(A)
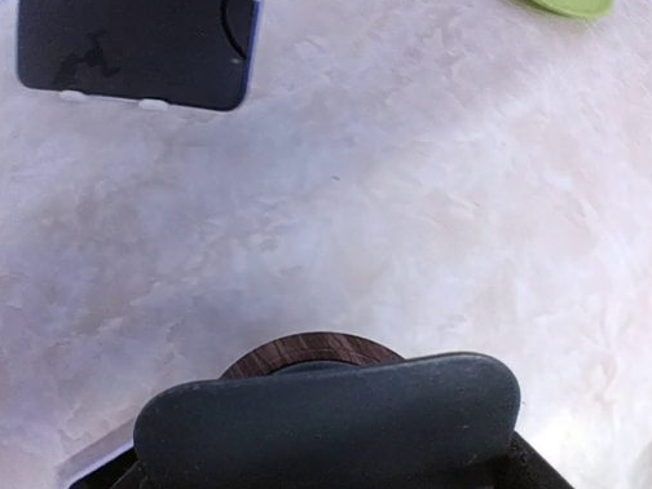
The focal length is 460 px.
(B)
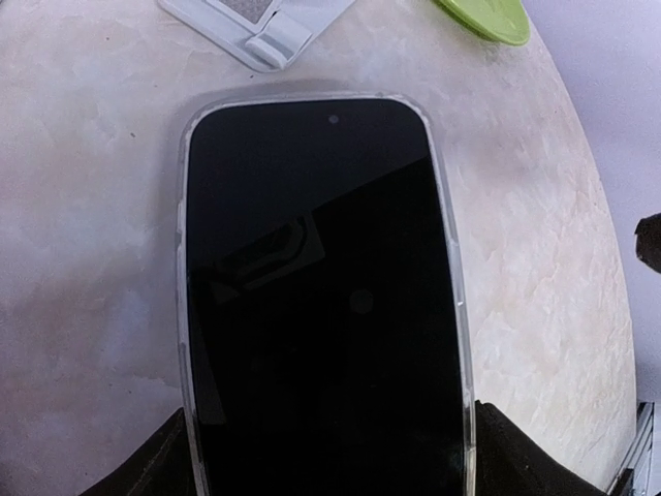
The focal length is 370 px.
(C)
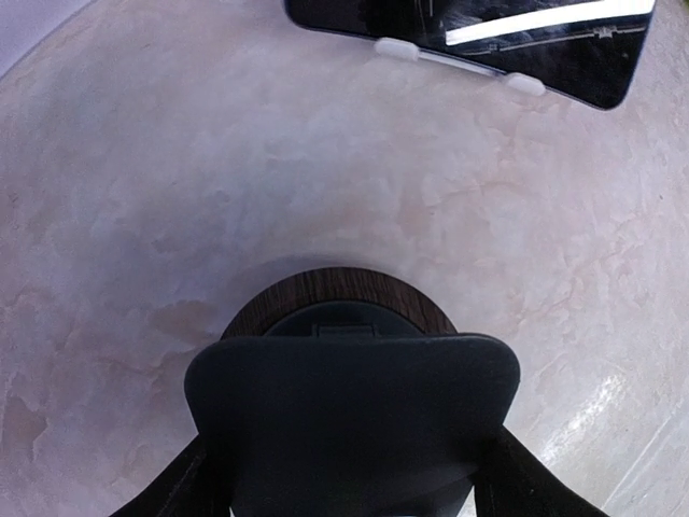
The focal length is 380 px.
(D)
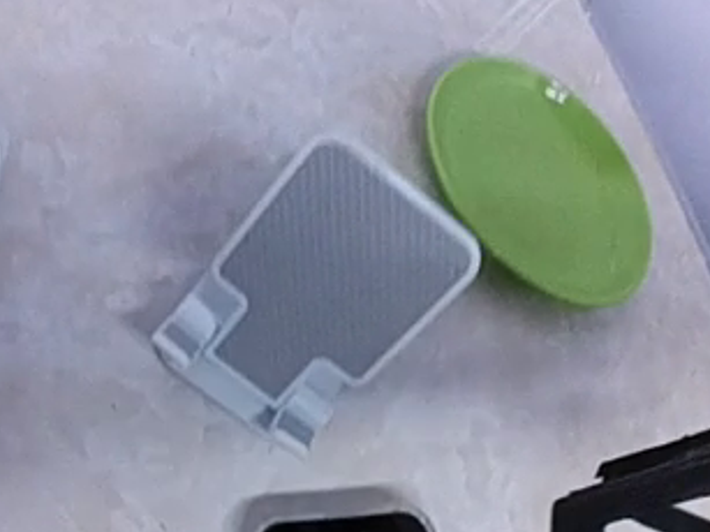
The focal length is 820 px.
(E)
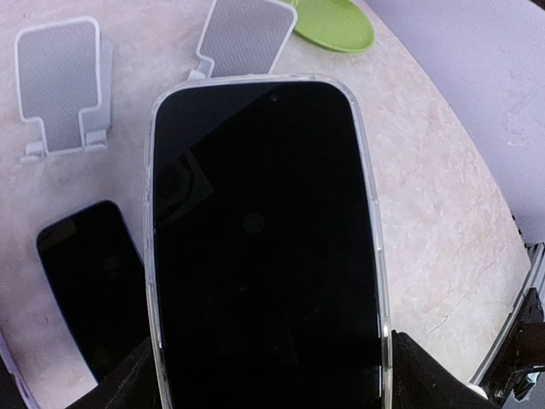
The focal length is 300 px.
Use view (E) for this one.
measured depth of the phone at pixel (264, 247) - 0.09 m
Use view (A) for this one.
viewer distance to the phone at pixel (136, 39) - 0.21 m
